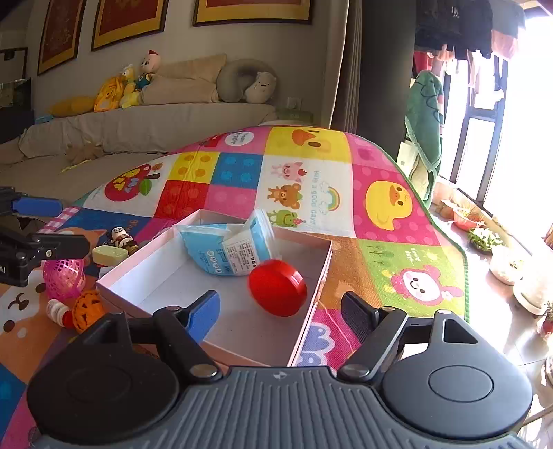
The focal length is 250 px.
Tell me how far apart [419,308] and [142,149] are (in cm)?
143.5

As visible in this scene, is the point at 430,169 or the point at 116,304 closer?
the point at 116,304

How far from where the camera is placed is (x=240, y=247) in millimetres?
291

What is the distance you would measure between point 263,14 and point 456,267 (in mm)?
1471

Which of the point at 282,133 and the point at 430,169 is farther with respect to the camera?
the point at 430,169

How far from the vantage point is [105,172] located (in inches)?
36.74

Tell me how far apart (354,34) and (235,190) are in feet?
2.257

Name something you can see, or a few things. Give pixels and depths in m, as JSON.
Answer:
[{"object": "box", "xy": [149, 273], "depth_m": 0.276}]

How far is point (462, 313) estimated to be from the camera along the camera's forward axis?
0.313 m

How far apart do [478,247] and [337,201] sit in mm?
1849

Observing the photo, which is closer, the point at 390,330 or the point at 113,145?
the point at 390,330

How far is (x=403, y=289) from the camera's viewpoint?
360 millimetres

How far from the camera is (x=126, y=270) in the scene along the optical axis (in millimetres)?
239

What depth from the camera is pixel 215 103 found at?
3.769ft

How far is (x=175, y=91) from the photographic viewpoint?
1.127 m

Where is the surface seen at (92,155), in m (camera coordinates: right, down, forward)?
(-1.084, -0.455, 1.156)

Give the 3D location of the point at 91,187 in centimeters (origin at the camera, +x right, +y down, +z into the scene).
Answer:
(-72.9, -18.2, 79.7)

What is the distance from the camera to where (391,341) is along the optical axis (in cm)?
6.9
